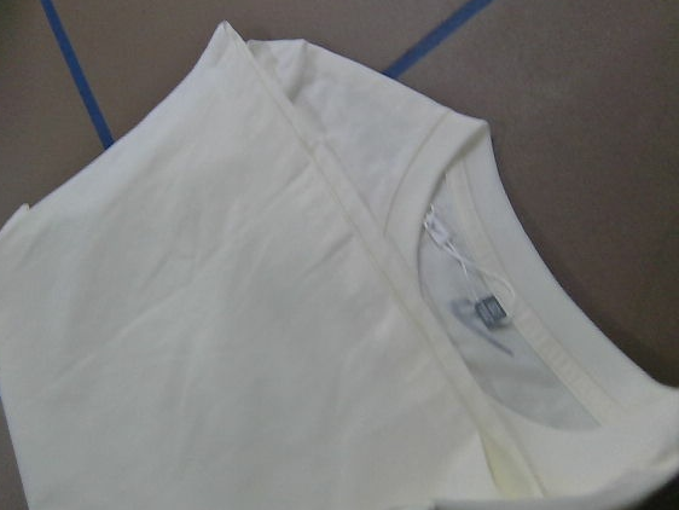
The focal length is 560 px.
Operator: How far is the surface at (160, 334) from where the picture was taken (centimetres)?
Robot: 35.4 centimetres.
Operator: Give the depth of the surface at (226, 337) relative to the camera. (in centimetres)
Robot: 33.4 centimetres.
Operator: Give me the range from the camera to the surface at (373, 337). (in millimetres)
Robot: 299 millimetres.
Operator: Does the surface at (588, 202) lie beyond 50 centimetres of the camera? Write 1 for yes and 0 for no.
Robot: 0
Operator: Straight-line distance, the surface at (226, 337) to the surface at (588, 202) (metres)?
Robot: 0.213 metres.
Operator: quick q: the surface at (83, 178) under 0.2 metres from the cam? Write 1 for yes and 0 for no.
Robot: 0
